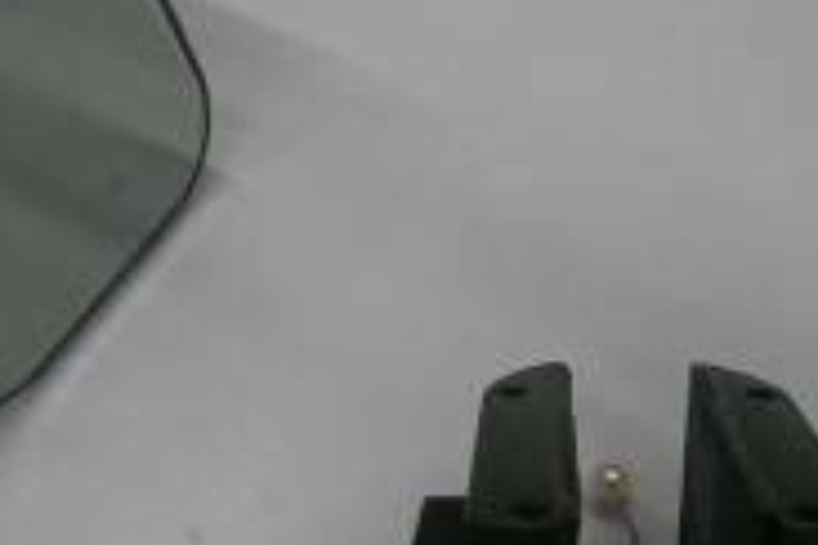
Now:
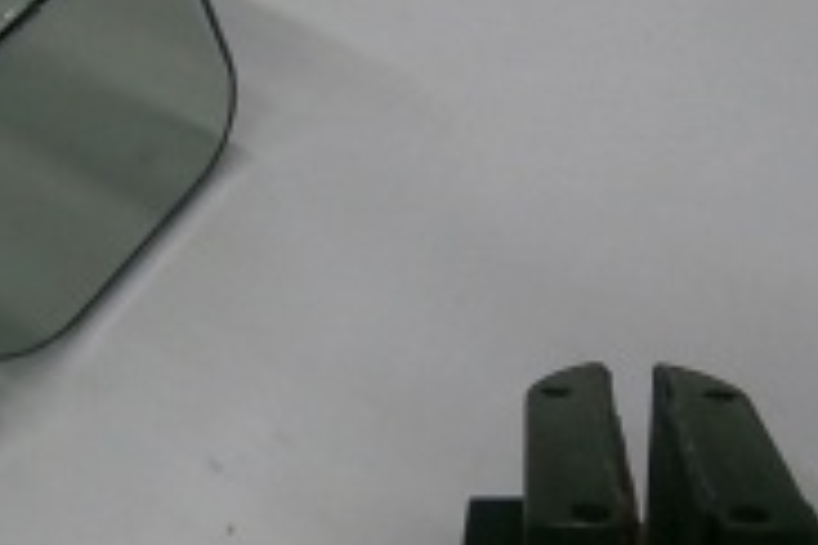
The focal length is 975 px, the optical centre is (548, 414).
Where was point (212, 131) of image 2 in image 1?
[186, 155]
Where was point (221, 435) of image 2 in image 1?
[199, 498]
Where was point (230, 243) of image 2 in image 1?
[207, 279]
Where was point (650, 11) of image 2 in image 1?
[665, 5]
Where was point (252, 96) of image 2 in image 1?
[230, 114]
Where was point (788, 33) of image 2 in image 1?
out of view
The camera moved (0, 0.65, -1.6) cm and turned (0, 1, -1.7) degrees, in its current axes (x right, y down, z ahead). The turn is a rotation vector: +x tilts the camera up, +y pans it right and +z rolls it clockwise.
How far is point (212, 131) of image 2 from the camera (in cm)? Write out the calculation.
In image 1: (186, 155)
Lens distortion: small
With the camera's turn undone = (186, 155) rotated by (0, -1, 1.7) degrees = (174, 142)
Parallax in x = 174 - 212 = -38 px
Pixels from centre = 174 - 548 = -374 px
Depth = (focal length × move right - pixels from centre × move ahead) / parallax = (975 × 0 - (-374) × (-1.6)) / (-38) = (0 - 598.4) / (-38) = -598.4 / (-38) = 15.7 cm
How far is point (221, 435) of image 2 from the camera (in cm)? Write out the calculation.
In image 1: (199, 498)
Lens distortion: small
With the camera's turn undone = (199, 498) rotated by (0, -1, 1.7) degrees = (177, 488)
Parallax in y = 488 - 435 = 53 px
Pixels from centre = 488 - 414 = 74 px
Depth = (focal length × move down - pixels from centre × move ahead) / parallax = (975 × 0.65 - 74 × (-1.6)) / 53 = (633.75 - (-118.4)) / 53 = 752.15 / 53 = 14.2 cm
